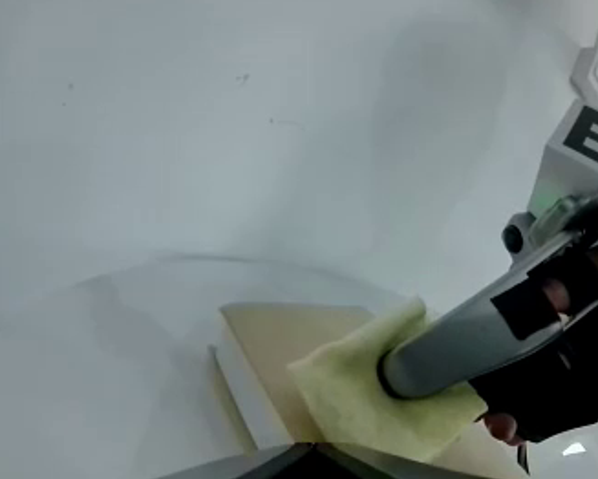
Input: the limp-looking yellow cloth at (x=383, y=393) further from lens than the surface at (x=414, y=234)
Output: No.
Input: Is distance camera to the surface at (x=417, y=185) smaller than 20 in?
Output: Yes.
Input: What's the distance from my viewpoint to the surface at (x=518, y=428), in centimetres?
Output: Close to 9.6 cm.
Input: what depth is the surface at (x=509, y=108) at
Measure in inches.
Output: I'd say 15.4 in.
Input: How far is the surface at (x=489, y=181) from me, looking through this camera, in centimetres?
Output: 43.1 cm or so.
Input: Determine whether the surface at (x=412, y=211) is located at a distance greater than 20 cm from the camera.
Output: Yes.
